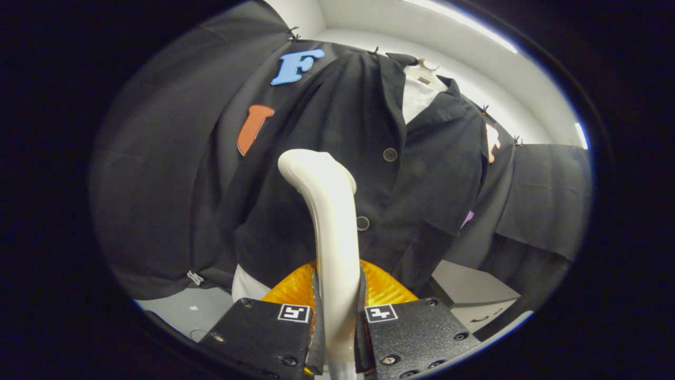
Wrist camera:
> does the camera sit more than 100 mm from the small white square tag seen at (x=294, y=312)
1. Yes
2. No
2
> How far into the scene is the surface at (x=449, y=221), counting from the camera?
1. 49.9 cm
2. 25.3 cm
2
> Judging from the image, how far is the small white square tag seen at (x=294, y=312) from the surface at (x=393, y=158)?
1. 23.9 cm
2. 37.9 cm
1
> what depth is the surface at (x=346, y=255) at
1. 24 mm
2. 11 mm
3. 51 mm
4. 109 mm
4
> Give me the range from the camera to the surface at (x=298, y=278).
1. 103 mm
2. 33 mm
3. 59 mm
1
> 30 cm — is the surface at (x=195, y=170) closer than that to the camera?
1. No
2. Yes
1
